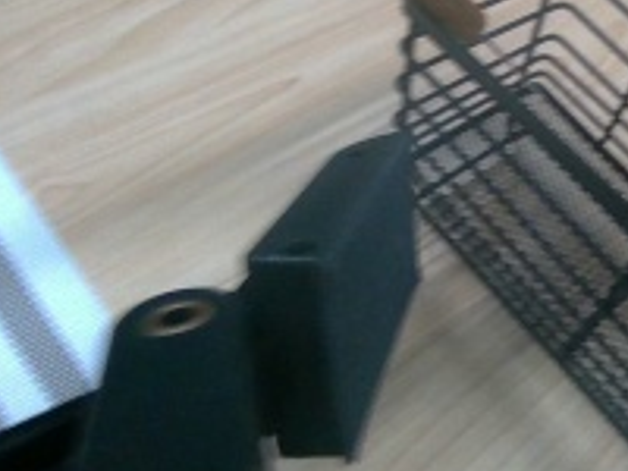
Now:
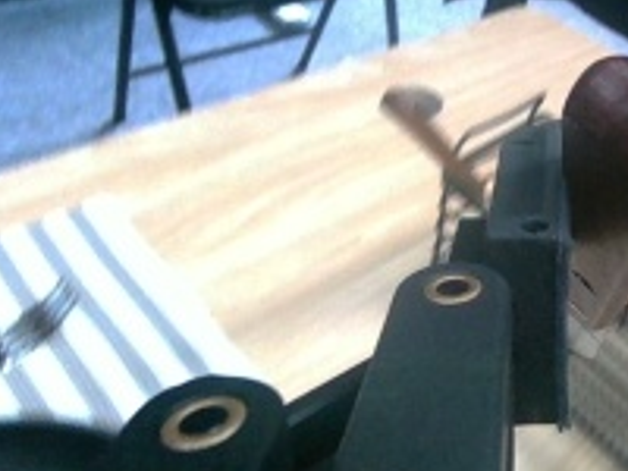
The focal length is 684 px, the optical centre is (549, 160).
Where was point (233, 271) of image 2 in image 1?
[87, 124]
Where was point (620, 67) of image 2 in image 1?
moved
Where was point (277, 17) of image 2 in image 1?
out of view
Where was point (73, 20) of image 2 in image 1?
out of view
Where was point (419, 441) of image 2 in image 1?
on the gripper
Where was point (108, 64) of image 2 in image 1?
out of view
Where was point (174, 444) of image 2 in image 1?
on the gripper
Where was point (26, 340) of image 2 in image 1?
out of view
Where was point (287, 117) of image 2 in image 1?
out of view
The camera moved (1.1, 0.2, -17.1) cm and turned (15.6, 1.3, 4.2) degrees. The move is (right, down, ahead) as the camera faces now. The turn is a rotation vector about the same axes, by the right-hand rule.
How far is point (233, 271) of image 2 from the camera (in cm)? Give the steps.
Match in image 1: (87, 124)
Lens distortion: small
With the camera's turn undone = (87, 124) rotated by (-15.6, -1.3, -4.2) degrees = (55, 350)
Shift in x = 55 - 233 = -178 px
Pixels from centre = 55 - 549 = -494 px
Depth = (focal length · move right - pixels from centre · move ahead) / shift = (684 · 1.1 - (-494) · (-17.1)) / (-178) = (752.4 - 8447.4) / (-178) = -7695 / (-178) = 43.2 cm
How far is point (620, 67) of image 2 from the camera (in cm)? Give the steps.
Match in image 1: it moved, so can't triangulate
Estimated depth ≈ 8.9 cm
